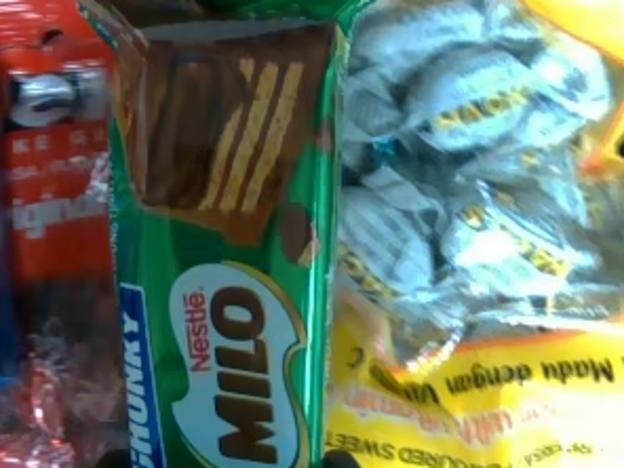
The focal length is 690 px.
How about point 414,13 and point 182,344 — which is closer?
point 182,344

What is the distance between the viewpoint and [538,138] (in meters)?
0.14

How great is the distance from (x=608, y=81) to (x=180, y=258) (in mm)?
109

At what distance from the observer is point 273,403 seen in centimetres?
7.3

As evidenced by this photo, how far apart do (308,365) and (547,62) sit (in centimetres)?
9.7

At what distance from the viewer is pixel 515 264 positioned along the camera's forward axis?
0.457 ft

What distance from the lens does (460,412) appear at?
0.449 ft

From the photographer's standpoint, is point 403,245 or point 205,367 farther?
point 403,245

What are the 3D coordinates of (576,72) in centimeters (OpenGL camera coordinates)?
(5.2, 3.2, -14.5)

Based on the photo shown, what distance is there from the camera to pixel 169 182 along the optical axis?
0.240 feet

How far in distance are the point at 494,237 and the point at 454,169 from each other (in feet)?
0.05

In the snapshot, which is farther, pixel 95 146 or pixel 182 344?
pixel 95 146

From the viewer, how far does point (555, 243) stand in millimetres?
141

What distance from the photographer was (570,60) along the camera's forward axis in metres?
0.14

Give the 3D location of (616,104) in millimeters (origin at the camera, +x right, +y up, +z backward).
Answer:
(60, 26, -147)

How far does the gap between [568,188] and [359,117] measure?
0.04 metres

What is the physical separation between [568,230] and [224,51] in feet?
0.30

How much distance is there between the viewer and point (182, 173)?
0.07m

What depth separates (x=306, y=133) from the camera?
74 millimetres

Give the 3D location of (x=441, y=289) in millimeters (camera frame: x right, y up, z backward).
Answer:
(25, -11, -138)

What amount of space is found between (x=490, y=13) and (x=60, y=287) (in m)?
0.10
